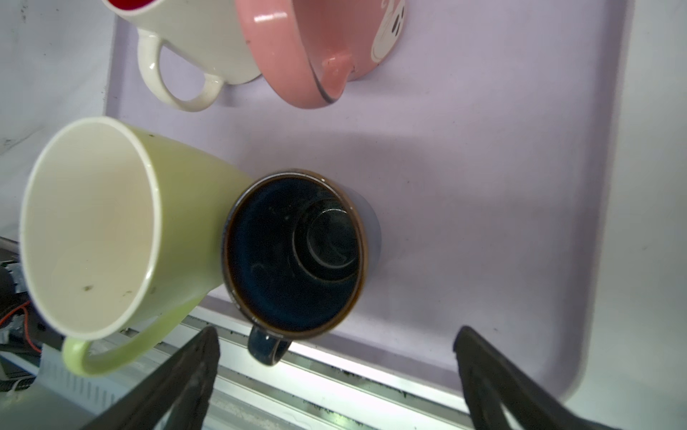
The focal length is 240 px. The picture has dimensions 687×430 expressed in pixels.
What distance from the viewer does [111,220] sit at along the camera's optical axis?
0.130 meters

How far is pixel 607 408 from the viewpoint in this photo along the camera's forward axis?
127mm

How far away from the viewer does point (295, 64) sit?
76mm

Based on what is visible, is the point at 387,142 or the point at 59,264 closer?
the point at 59,264

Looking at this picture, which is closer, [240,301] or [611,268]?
[240,301]

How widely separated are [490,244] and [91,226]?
0.220 m

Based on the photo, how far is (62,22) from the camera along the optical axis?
0.272 m

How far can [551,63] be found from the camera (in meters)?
0.138

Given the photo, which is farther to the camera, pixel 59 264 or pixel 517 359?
pixel 517 359

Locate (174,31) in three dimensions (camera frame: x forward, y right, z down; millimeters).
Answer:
(132, -88, -88)

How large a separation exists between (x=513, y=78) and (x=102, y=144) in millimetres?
218

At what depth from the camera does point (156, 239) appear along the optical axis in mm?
84

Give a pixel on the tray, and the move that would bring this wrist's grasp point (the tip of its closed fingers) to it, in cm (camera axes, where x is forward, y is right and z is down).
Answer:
(483, 186), offset (5.2, 9.2, -6.0)

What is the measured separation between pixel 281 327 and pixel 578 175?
172 mm

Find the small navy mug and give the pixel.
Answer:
(293, 253)

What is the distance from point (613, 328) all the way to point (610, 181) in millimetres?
72

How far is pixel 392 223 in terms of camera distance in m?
0.162

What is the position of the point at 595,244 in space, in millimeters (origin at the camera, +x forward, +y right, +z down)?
(128, 140, 21)

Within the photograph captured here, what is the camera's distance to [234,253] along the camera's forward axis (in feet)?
0.347
